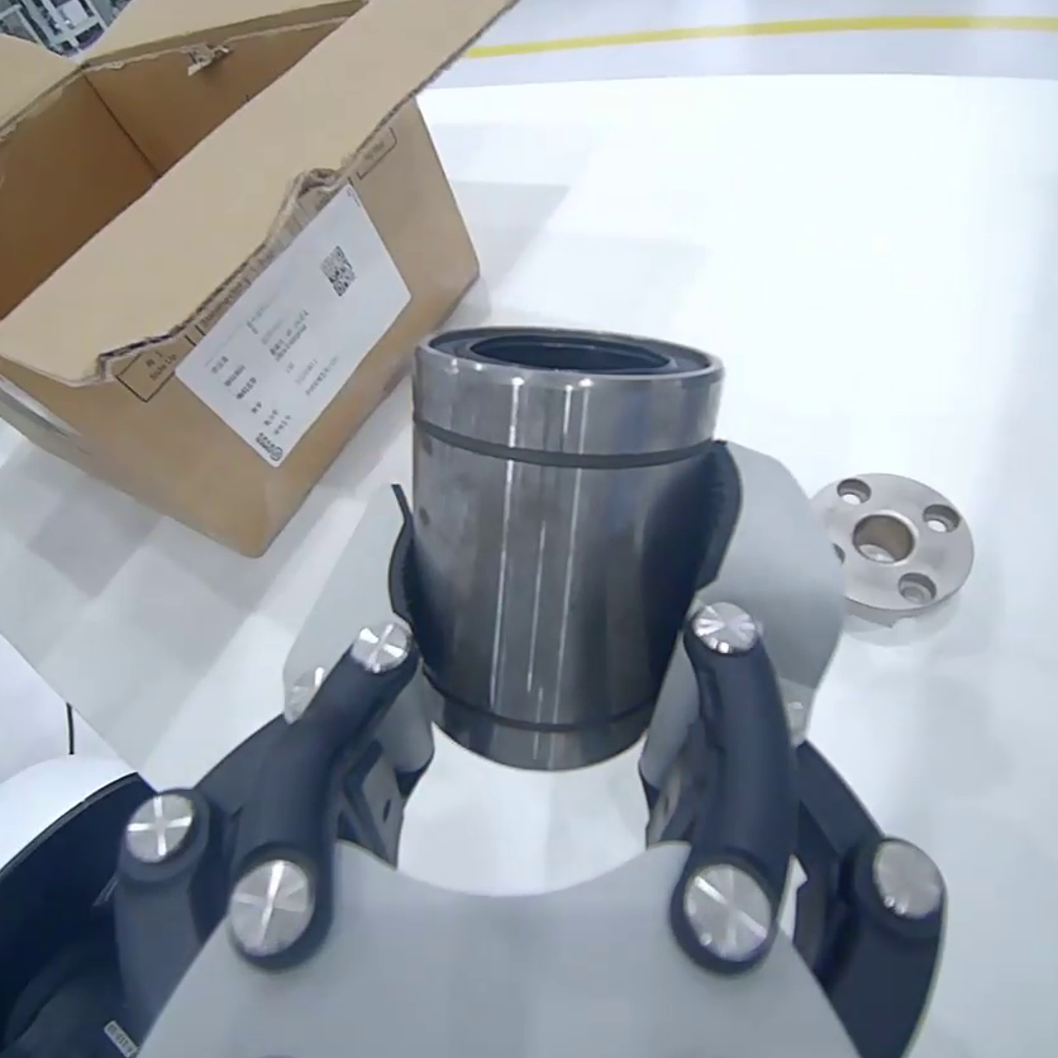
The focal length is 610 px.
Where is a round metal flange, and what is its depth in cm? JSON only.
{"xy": [905, 546], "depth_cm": 21.3}
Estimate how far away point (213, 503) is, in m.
0.29
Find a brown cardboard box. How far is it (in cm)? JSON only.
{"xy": [44, 230], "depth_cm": 43.5}
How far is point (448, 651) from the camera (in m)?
0.10
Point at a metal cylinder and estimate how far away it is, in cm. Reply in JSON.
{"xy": [562, 453], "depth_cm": 8.1}
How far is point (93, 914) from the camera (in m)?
0.60
